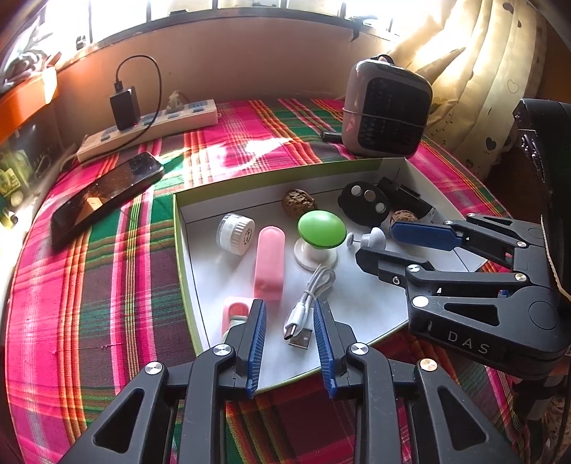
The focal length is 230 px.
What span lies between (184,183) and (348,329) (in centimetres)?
20.9

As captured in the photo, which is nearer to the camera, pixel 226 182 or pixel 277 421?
pixel 277 421

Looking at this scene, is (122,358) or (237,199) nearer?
(122,358)

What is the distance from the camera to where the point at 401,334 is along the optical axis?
13.6 cm

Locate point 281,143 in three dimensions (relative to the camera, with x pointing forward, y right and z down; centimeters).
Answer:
(28.9, -0.6, -11.7)

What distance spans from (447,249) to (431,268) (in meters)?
0.050

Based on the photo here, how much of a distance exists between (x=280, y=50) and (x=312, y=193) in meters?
0.391

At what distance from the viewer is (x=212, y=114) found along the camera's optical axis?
1.025 ft

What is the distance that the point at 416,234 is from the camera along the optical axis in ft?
0.507

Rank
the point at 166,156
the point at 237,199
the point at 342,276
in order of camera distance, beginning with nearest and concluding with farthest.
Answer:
1. the point at 342,276
2. the point at 237,199
3. the point at 166,156

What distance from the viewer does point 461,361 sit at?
4.67 inches

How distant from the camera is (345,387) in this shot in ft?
0.198

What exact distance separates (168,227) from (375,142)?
253 mm

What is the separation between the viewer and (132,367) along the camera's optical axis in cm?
10.6

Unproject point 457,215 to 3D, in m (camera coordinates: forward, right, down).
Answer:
(0.178, 0.167, -0.019)

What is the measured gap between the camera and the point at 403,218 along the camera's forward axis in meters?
0.175

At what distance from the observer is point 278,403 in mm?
105

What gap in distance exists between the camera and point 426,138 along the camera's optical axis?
40.5cm

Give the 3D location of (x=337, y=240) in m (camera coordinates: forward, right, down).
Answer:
(0.146, 0.034, 0.006)

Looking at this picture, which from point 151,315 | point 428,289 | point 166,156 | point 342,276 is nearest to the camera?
point 428,289

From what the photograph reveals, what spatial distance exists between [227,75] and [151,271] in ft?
1.412

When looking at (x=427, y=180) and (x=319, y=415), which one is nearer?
(x=319, y=415)

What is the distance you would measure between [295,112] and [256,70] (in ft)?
0.490
